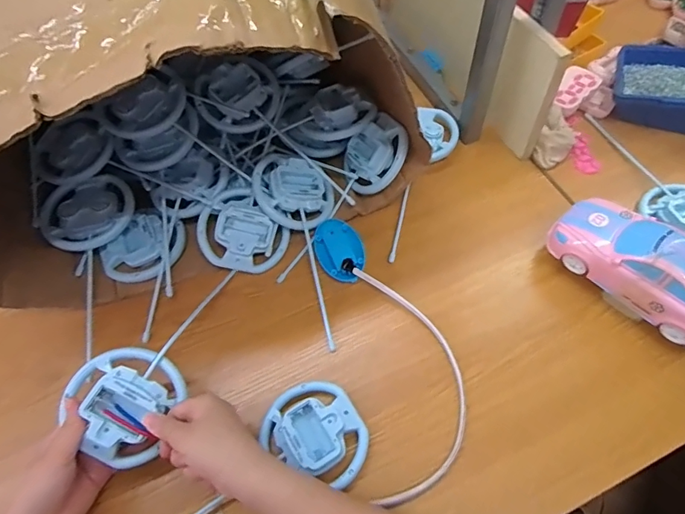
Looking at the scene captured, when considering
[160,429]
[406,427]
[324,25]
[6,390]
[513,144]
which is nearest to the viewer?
[324,25]

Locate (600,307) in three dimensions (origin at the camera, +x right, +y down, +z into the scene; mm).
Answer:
(290, 57, 480)

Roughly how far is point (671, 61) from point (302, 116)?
1.753ft

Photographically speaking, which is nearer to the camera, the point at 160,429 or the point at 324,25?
the point at 324,25

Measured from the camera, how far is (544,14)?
18.79 inches

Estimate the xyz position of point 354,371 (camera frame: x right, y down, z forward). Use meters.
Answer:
(0.013, 0.120, 0.462)

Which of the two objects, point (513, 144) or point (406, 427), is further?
point (513, 144)

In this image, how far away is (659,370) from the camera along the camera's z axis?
43.7cm

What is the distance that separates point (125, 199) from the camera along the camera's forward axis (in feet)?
1.76

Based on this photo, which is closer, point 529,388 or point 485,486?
point 485,486

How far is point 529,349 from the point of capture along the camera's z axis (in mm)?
464

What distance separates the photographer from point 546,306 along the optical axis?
0.49m

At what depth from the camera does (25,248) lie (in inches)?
19.89

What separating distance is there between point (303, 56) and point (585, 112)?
40.4cm

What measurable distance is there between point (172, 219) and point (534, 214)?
446 mm

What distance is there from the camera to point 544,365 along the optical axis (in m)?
0.45

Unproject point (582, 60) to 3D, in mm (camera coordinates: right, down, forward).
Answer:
(357, -291, 636)

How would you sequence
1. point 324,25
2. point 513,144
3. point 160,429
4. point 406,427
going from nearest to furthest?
point 324,25
point 160,429
point 406,427
point 513,144

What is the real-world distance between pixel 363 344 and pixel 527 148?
33.6cm

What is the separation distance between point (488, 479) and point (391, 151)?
1.172 feet

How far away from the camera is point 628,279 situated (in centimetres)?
42.7

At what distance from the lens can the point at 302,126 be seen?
1.800 ft

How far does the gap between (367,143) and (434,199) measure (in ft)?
0.37
